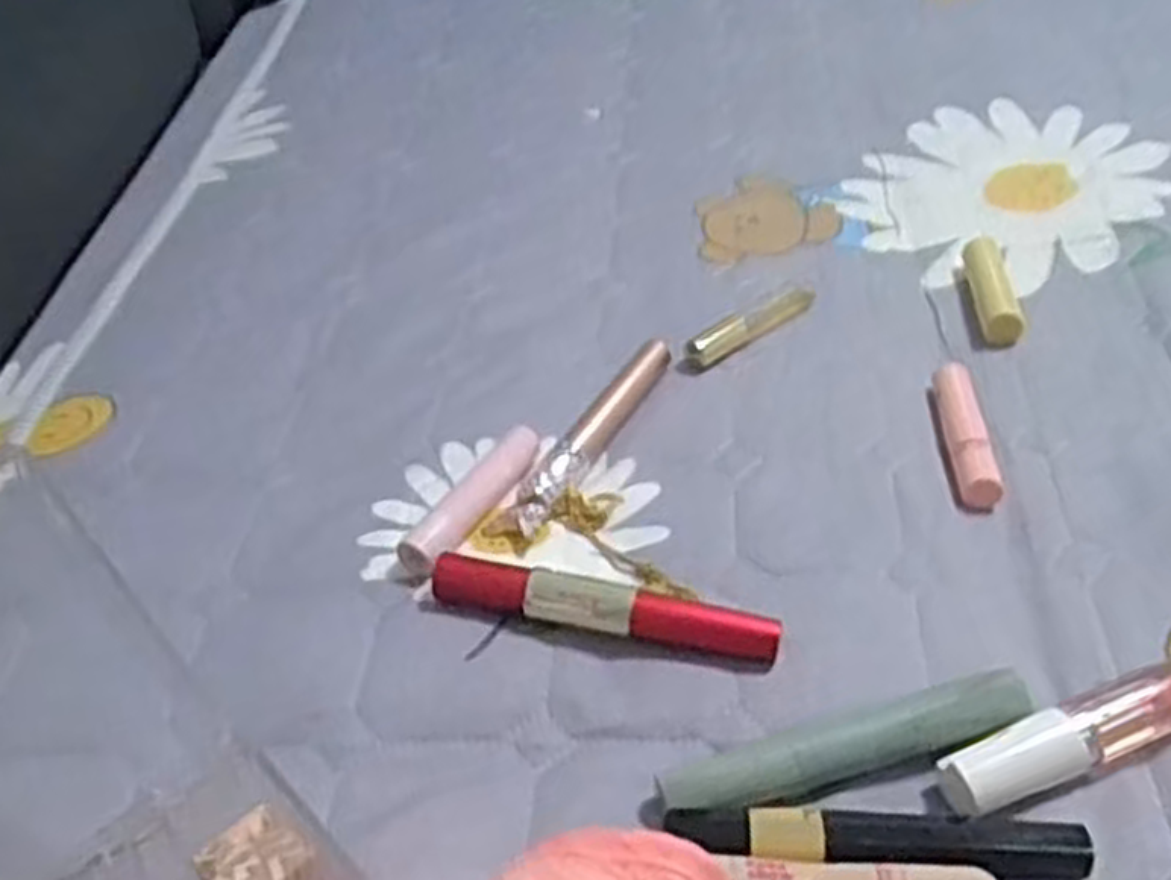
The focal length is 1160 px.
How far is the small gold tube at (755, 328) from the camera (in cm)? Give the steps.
Edges: (684, 363), (810, 288)
True size ≈ 7.0 cm
Size in pixels = sqrt((810 - 684)^2 + (363 - 288)^2) = 147 px
Distance from the camera = focal length * true size / size in pixels = 1160 * 7.0 / 147 = 55.2 cm
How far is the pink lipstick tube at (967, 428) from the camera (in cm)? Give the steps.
Edges: (948, 362), (986, 512)
True size ≈ 6.6 cm
Size in pixels = sqrt((986 - 948)^2 + (512 - 362)^2) = 155 px
Distance from the camera = focal length * true size / size in pixels = 1160 * 6.6 / 155 = 49.4 cm
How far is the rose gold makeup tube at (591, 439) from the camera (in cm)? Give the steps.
Edges: (668, 345), (514, 527)
True size ≈ 10.4 cm
Size in pixels = sqrt((668 - 514)^2 + (527 - 345)^2) = 238 px
Distance from the camera = focal length * true size / size in pixels = 1160 * 10.4 / 238 = 50.7 cm
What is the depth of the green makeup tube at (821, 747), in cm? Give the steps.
Edges: (663, 807), (1026, 685)
True size ≈ 12.4 cm
Size in pixels = sqrt((1026 - 663)^2 + (807 - 685)^2) = 383 px
Distance from the camera = focal length * true size / size in pixels = 1160 * 12.4 / 383 = 37.6 cm
